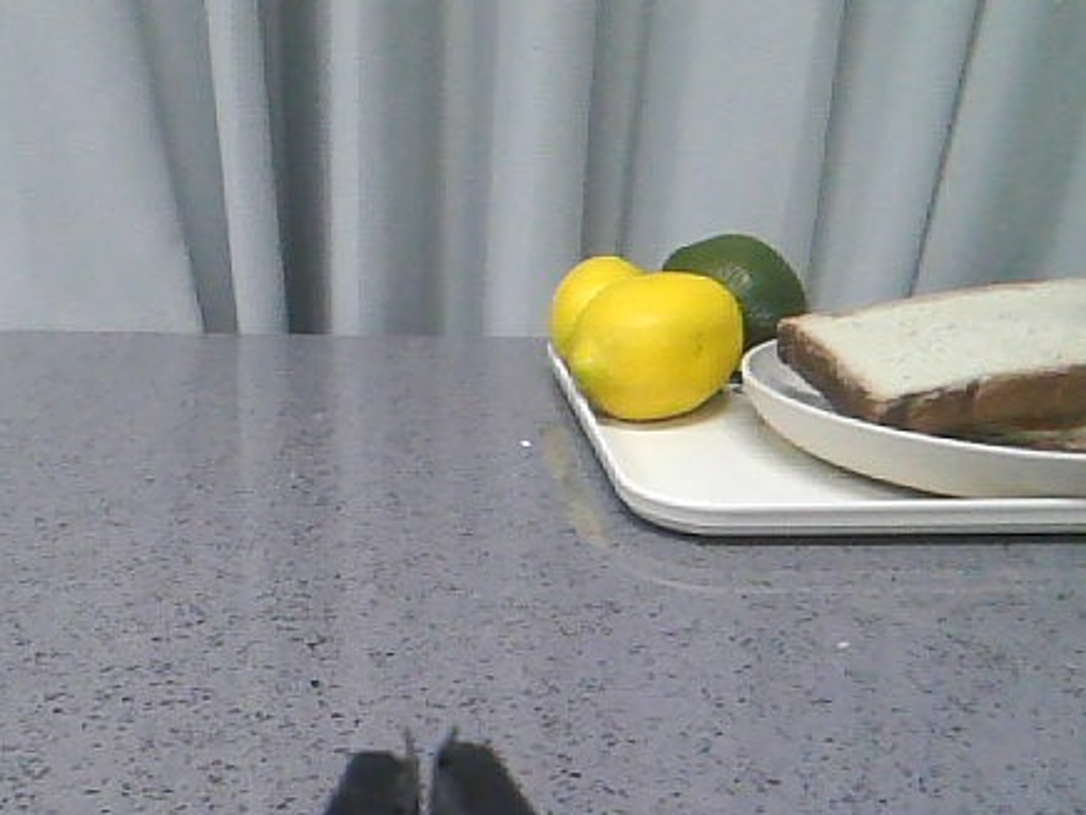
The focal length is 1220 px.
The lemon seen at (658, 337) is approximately 2.9 inches in width.
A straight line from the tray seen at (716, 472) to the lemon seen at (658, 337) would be 2.7 inches long.
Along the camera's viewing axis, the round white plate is 16.9 inches out.
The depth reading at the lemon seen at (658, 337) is 20.0 inches.
